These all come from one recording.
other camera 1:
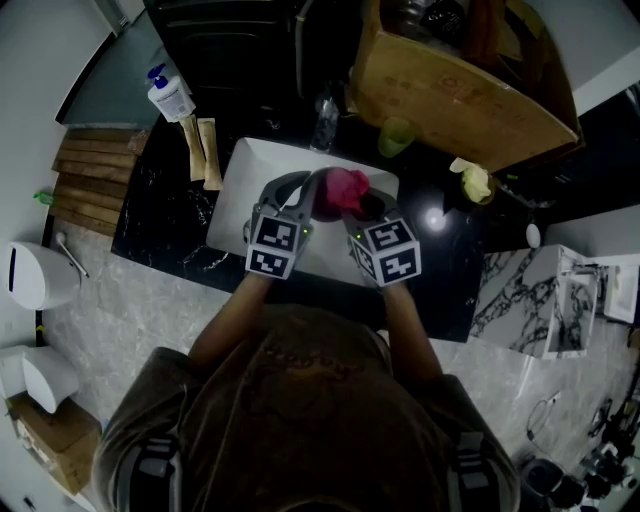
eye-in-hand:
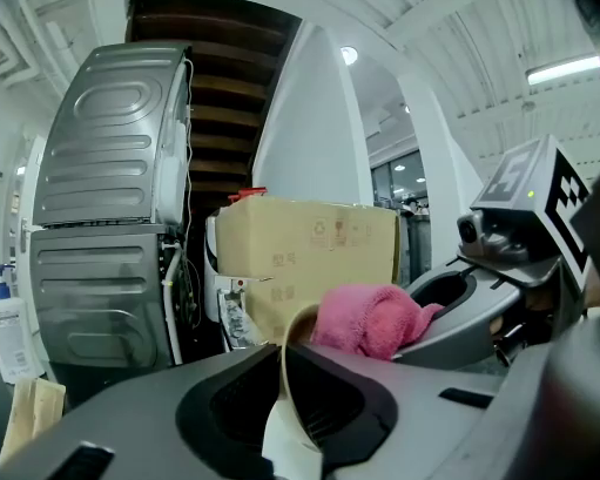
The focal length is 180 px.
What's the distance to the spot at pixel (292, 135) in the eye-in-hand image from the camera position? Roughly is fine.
131 cm
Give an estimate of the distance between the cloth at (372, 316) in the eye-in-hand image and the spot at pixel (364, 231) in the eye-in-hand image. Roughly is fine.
44 cm
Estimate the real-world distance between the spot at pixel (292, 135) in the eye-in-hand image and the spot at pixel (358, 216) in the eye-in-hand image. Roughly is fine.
115 cm
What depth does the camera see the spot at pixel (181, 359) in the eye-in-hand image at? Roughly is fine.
44 cm
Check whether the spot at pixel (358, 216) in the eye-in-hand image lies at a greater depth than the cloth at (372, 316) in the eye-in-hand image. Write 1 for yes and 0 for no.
1
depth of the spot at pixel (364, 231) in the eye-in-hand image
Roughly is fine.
50 cm
